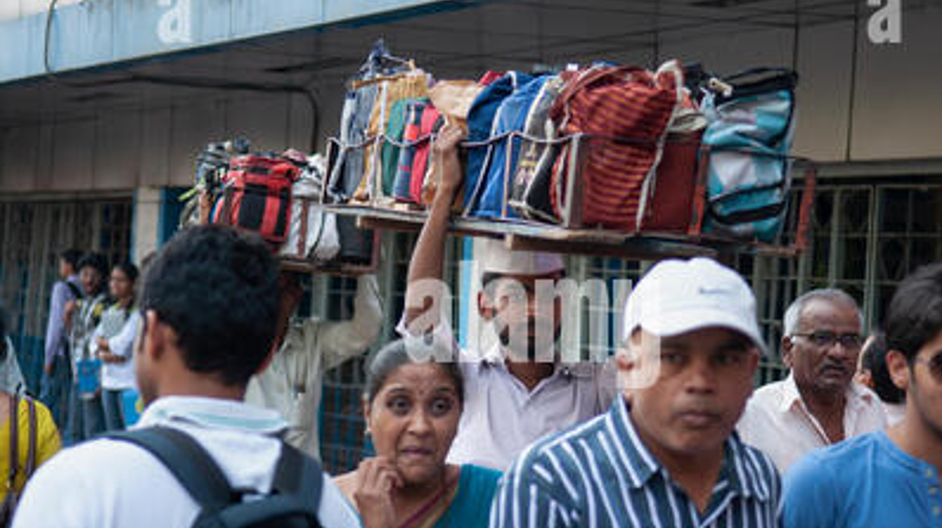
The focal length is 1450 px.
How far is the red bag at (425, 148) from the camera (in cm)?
443.4
